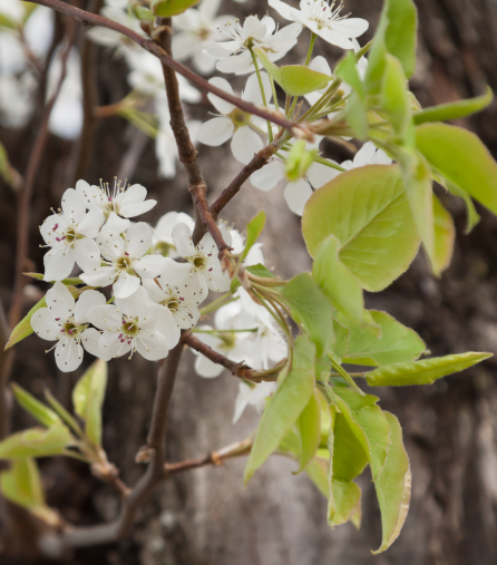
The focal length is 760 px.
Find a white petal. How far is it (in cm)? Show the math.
Position in the image: (215, 132)
Edges: (197, 138), (233, 125)
Size in the image = √((233 − 197)² + (138 − 125)²) = 38 px
True size ≈ 1.1 cm
Distance from the camera = focal length × true size / size in the image = 760 × 1.1 / 38 = 22.0 cm
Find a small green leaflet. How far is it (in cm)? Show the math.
Position in the image: (283, 407)
Edges: (245, 484), (313, 346)
Size in the image = √((313 − 245)² + (484 − 346)²) = 154 px
True size ≈ 3.4 cm
Distance from the camera = focal length × true size / size in the image = 760 × 3.4 / 154 = 16.8 cm
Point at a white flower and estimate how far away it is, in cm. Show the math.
Position in the image: (253, 38)
Edges: (206, 52), (301, 28)
Size in the image = √((301 − 206)² + (52 − 28)²) = 98 px
True size ≈ 2.7 cm
Distance from the camera = focal length × true size / size in the image = 760 × 2.7 / 98 = 20.9 cm
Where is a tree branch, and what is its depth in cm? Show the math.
Position in the image: (232, 364)
Edges: (184, 342), (275, 379)
Size in the image = √((275 − 184)² + (379 − 342)²) = 98 px
True size ≈ 2.7 cm
Distance from the camera = focal length × true size / size in the image = 760 × 2.7 / 98 = 20.9 cm
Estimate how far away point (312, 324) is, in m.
0.176
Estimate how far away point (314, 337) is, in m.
0.176
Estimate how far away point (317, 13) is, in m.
0.218
